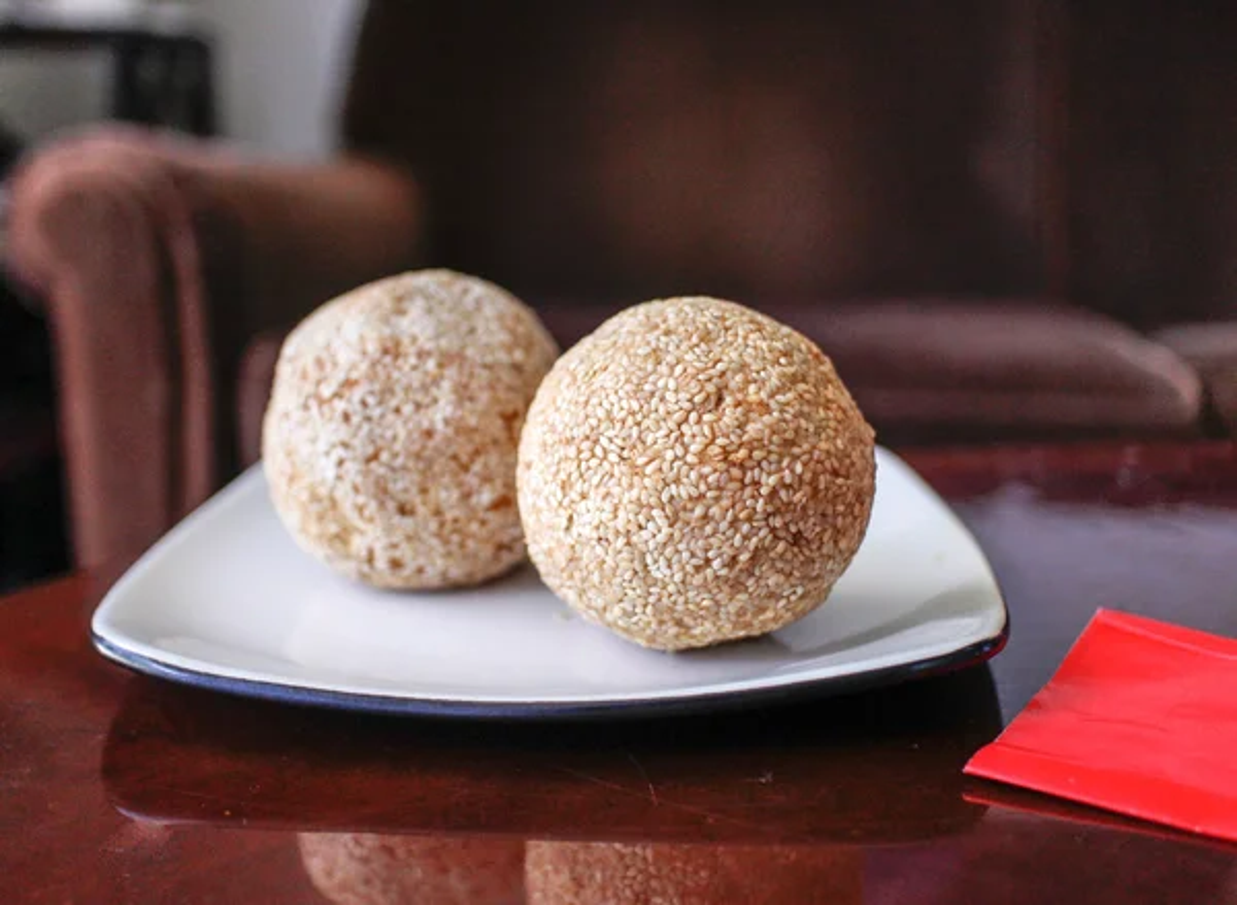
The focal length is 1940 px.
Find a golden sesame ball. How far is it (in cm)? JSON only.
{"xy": [693, 473], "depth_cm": 36.0}
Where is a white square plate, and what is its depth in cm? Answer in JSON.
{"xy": [526, 629], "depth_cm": 40.5}
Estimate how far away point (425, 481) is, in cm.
41.2
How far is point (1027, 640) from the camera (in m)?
0.408
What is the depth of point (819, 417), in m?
0.369
